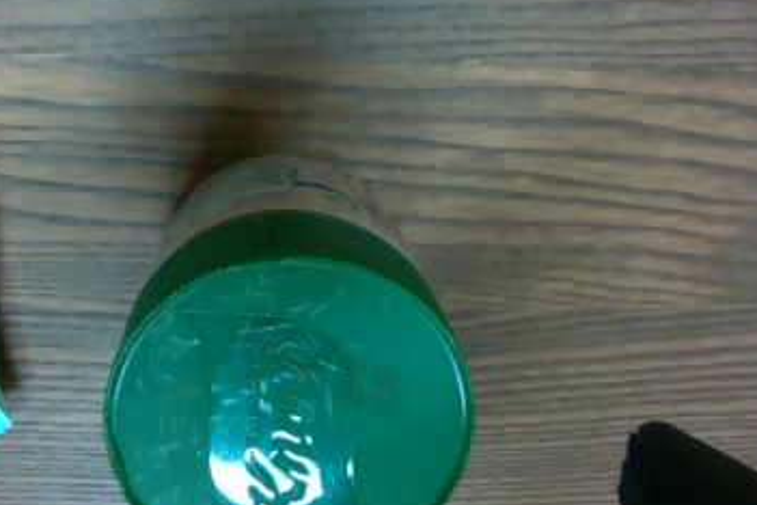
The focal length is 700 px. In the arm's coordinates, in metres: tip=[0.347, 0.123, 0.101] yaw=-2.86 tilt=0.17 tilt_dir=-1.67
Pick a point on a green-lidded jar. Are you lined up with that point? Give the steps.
Green-lidded jar: at (290, 404)
Spot straight below the gripper: (284, 391)
Error right in the picture ≈ 0.000 m
Error up in the picture ≈ -0.002 m
Picture right, in the arm's axes = (cos(yaw), sin(yaw)) = (cos(-2.86), sin(-2.86)) = (-0.961, -0.278)
Picture up, in the arm's axes = (-sin(yaw), cos(yaw)) = (0.278, -0.961)
Move = error right × picture right + error up × picture up = 0.000 × (-0.961, -0.278) + (-0.002) × (0.278, -0.961) = (-0.001, 0.002) m
Goal = tip + move = (0.347, 0.123) + (-0.001, 0.002) = (0.346, 0.125) m
Distance to move = √((-0.001)² + 0.002²) = 0.002 m
Lined up (within 0.02 m)? 0.002 < 0.02, so yes
